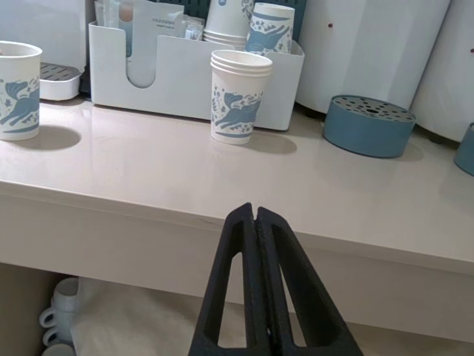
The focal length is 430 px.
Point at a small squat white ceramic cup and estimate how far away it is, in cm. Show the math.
Position in the image: (242, 70)
Opposite edges: (230, 143), (243, 52)
Span in pixels = sqrt((243 - 230)^2 + (143 - 52)^2) = 92 px
Actual span ≈ 11.0 cm
Distance = focal length * actual span / span in pixels = 430 * 11.0 / 92 = 51.4 cm
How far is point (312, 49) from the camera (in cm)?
63.9
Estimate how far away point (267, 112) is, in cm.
58.1
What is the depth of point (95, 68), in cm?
56.0
